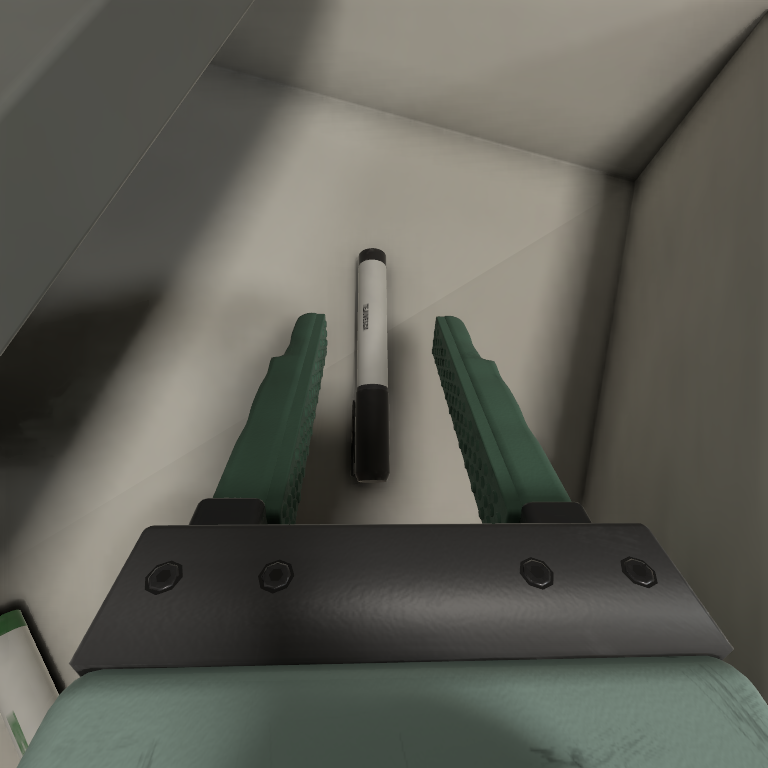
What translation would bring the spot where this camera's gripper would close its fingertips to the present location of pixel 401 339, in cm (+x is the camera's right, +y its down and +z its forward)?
(1.2, -0.5, 7.0)

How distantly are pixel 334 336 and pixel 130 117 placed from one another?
145 mm

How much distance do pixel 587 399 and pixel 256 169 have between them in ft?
0.864

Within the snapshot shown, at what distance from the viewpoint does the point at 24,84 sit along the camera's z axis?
0.077 metres

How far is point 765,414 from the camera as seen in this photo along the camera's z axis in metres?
0.119

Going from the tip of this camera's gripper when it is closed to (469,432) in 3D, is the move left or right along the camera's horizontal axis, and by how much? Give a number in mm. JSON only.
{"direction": "right", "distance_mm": 25}

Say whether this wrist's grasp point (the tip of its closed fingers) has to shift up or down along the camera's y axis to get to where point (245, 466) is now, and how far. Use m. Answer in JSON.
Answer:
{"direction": "down", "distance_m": 0.039}

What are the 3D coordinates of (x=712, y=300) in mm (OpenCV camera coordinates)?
(132, -34, 159)

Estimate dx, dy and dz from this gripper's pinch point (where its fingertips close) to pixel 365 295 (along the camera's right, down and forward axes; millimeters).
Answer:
(-9, -29, 60)

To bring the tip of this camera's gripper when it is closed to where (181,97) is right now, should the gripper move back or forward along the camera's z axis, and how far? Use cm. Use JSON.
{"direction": "back", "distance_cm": 5.3}

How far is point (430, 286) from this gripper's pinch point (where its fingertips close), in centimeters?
9.6

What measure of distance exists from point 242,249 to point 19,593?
21.3 centimetres

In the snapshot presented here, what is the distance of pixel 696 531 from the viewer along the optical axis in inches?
5.13

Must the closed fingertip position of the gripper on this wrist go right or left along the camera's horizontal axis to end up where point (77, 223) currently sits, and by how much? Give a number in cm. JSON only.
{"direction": "left", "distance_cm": 7.3}

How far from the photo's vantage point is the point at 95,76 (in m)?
0.089

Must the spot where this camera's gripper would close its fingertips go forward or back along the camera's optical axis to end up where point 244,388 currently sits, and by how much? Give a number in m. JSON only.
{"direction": "forward", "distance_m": 0.057}

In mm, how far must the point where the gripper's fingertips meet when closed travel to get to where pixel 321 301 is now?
90

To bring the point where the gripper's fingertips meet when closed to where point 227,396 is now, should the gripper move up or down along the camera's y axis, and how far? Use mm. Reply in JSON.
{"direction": "down", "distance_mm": 28}

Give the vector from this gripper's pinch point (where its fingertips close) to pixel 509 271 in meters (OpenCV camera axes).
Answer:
(0.082, -0.051, 0.087)

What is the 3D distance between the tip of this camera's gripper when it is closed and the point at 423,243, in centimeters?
11.9
